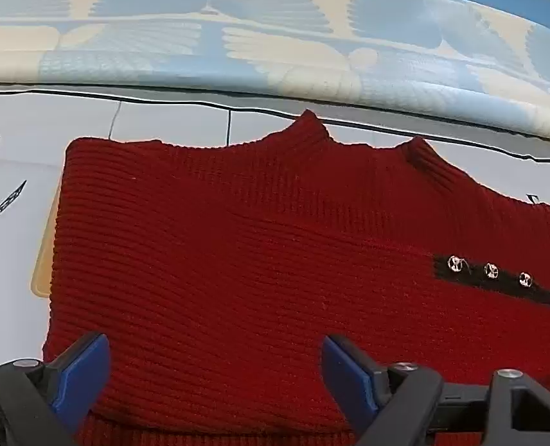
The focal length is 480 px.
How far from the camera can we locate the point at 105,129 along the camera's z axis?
375mm

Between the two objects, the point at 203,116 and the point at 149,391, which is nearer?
the point at 149,391

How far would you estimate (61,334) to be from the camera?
0.259m

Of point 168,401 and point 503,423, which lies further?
point 168,401

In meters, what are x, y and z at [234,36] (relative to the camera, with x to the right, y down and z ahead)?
(-0.039, -0.196, 0.477)

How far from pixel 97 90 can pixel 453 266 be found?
0.339 m

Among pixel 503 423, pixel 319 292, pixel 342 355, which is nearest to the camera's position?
pixel 503 423

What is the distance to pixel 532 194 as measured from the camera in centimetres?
45.1

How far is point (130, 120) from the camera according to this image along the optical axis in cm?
38.9

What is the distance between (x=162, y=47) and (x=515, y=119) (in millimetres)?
397

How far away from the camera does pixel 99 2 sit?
0.485m

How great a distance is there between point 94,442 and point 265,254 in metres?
0.172

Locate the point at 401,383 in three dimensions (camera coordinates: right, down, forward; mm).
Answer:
(27, 33, 95)

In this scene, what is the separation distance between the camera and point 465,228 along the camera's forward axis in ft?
1.282

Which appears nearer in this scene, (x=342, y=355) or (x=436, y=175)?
(x=342, y=355)

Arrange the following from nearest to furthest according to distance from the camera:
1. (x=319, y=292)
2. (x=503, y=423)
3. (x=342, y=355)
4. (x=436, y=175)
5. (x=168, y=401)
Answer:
(x=503, y=423)
(x=342, y=355)
(x=168, y=401)
(x=319, y=292)
(x=436, y=175)

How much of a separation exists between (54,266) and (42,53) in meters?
0.243

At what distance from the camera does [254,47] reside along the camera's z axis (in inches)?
18.55

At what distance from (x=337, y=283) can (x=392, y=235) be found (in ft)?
0.222

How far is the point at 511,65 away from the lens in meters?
0.569

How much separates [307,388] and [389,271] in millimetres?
116

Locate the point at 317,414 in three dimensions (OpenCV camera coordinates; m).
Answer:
(0.027, 0.113, 0.268)

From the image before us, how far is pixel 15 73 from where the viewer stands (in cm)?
38.5
